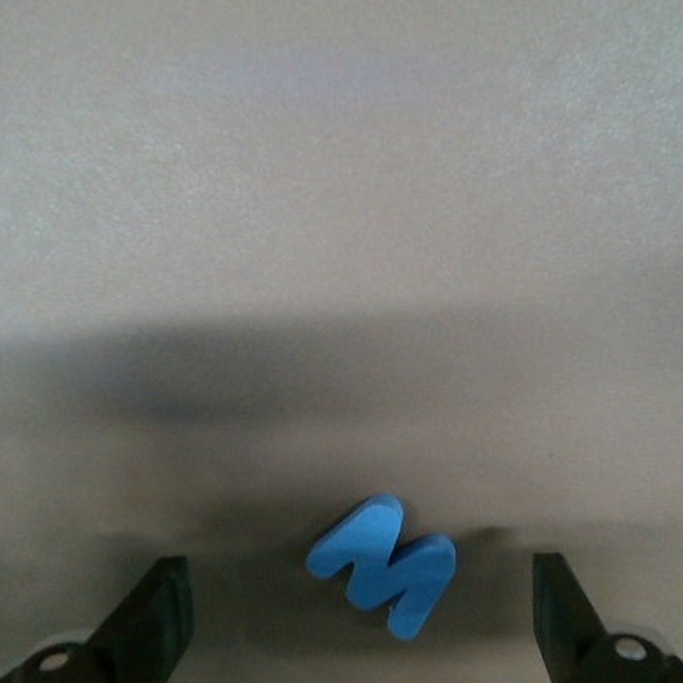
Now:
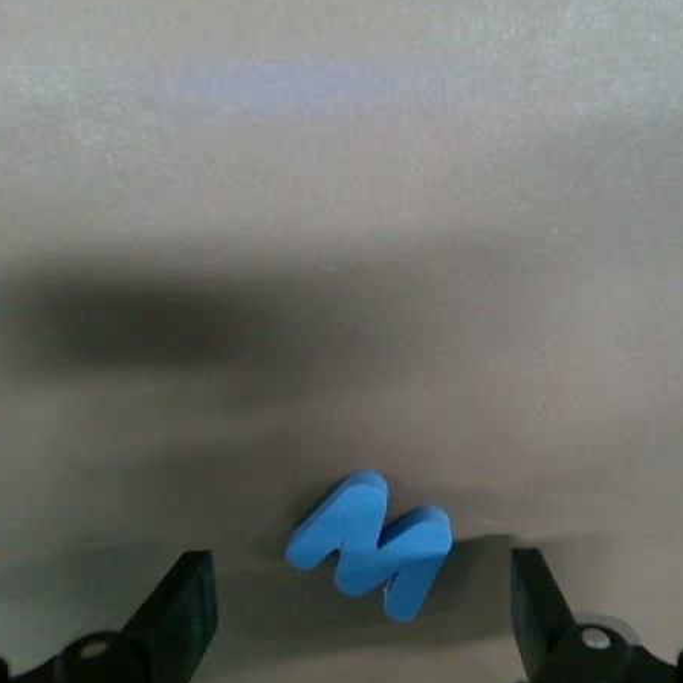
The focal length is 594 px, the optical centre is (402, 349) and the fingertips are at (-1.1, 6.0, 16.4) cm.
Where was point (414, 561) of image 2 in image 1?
[420, 581]
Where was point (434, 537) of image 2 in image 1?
[440, 561]
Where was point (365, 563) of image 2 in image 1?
[375, 579]
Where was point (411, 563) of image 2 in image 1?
[417, 582]
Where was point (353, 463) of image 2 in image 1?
[373, 487]
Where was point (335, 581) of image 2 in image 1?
[346, 593]
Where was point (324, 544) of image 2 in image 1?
[340, 558]
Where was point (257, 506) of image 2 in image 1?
[284, 517]
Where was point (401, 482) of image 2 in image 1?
[415, 509]
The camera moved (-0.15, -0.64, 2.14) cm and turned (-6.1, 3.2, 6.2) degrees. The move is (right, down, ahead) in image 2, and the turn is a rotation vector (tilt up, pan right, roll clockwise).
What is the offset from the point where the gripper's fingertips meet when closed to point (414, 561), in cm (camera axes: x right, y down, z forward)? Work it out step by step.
Same point in image 1: (420, 581)
Lens distortion: small
Without the rotation = (420, 581) rotated by (6.1, -3.2, -6.2) degrees = (408, 509)
Shift in y = 509 - 561 = -52 px
Pixels from centre = 509 - 349 = 160 px
Depth = (focal length · move down - pixels from centre · move ahead) / shift = (594 · (-0.64) - 160 · 2.14) / (-52) = (-380.16 - 342.4) / (-52) = -722.56 / (-52) = 13.9 cm
Right of the camera = (x - centre x) · depth / focal length = (414 - 402) · 13.9 / 594 = 0.3 cm
Down from the camera = (y - centre y) · depth / focal length = (561 - 349) · 13.9 / 594 = 5.0 cm
From the fingertips = (right, down, depth) - fingertips = (0.3, 5.0, 13.9) - (-1.1, 6.0, 16.4) = (1.4, -1.0, -2.5) cm
Would the fingertips close on that exact spot? maybe
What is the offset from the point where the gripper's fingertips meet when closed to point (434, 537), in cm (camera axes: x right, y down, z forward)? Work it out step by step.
Same point in image 1: (440, 561)
Lens distortion: small
Without the rotation = (440, 561) rotated by (6.1, -3.2, -6.2) degrees = (425, 488)
Shift in y = 488 - 537 = -49 px
Pixels from centre = 488 - 349 = 139 px
Depth = (focal length · move down - pixels from centre · move ahead) / shift = (594 · (-0.64) - 139 · 2.14) / (-49) = (-380.16 - 297.46) / (-49) = -677.62 / (-49) = 13.8 cm
Right of the camera = (x - centre x) · depth / focal length = (434 - 402) · 13.8 / 594 = 0.7 cm
Down from the camera = (y - centre y) · depth / focal length = (537 - 349) · 13.8 / 594 = 4.4 cm
From the fingertips = (right, down, depth) - fingertips = (0.7, 4.4, 13.8) - (-1.1, 6.0, 16.4) = (1.8, -1.6, -2.6) cm
Would the fingertips close on that exact spot? no
